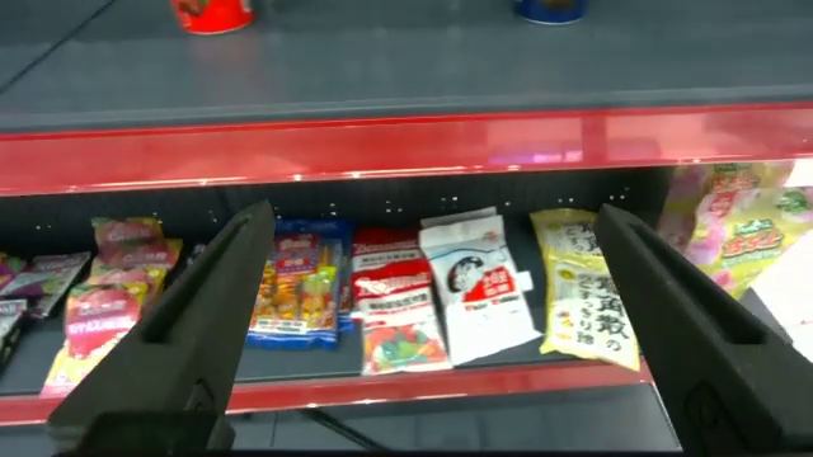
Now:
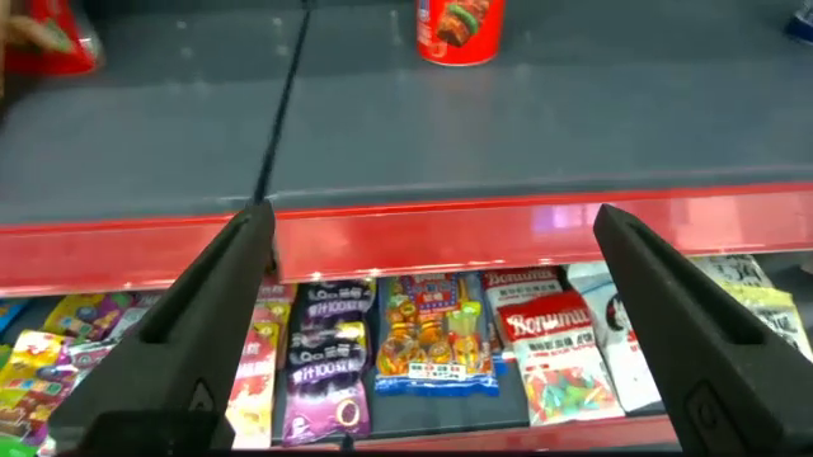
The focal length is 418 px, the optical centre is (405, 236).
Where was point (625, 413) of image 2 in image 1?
[453, 366]
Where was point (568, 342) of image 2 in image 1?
[407, 302]
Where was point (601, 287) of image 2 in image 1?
[450, 254]
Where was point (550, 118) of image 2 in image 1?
[238, 72]
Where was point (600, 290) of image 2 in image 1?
[448, 256]
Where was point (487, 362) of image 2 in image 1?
[329, 319]
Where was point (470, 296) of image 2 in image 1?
[330, 262]
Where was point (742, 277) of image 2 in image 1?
[592, 248]
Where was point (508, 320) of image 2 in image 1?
[356, 282]
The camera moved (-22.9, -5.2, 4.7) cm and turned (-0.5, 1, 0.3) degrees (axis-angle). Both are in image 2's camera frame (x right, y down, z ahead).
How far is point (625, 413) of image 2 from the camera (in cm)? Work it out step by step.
Same point in image 1: (453, 366)
Lens distortion: small
Corrected for the turn = (453, 366) rotated by (0.5, -1, -0.3) degrees = (446, 362)
Disparity in x = 446 - 625 = -179 px
Pixels from centre = 446 - 405 = 41 px
Depth = (focal length × move right - pixels from centre × move ahead) / disparity = (418 × (-22.9) - 41 × 4.7) / (-179) = (-9572.2 - 192.7) / (-179) = -9764.9 / (-179) = 54.6 cm
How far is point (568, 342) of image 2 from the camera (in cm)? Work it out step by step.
Same point in image 1: (407, 302)
Lens distortion: small
Corrected for the turn = (407, 302) rotated by (0.5, -1, -0.3) degrees = (400, 298)
Disparity in x = 400 - 568 = -168 px
Pixels from centre = 400 - 405 = -5 px
Depth = (focal length × move right - pixels from centre × move ahead) / disparity = (418 × (-22.9) - (-5) × 4.7) / (-168) = (-9572.2 - (-23.5)) / (-168) = -9548.7 / (-168) = 56.8 cm
